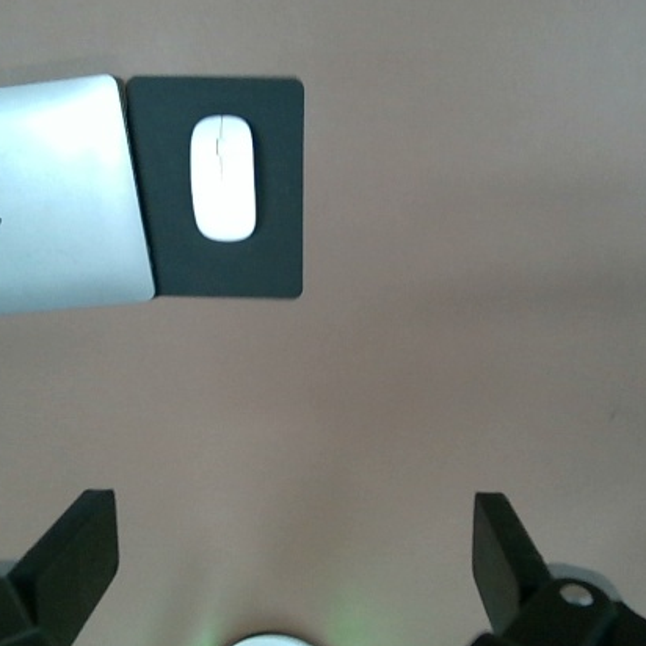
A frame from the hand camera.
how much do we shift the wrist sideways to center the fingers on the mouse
Left: 9.2 centimeters.

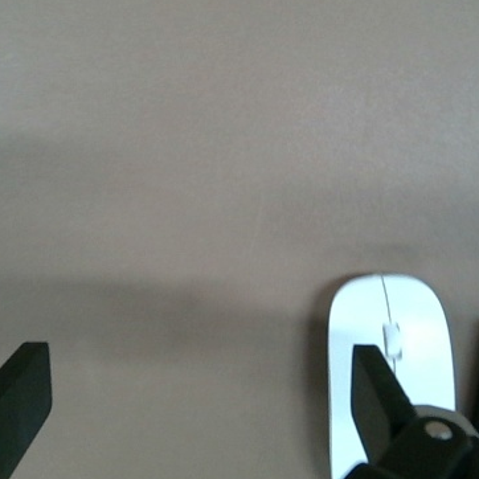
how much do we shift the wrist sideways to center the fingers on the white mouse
Right: 8.0 centimeters.

